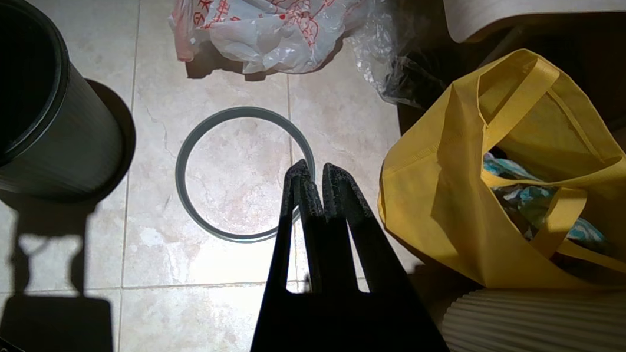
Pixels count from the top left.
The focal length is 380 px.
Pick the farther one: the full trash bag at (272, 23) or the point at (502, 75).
the full trash bag at (272, 23)
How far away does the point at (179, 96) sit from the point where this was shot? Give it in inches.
30.6 inches
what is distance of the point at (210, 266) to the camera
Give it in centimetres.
68.2 centimetres
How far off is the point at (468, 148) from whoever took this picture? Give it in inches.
18.8 inches
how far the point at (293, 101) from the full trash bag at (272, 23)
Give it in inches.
6.5 inches
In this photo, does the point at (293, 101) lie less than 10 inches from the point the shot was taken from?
no
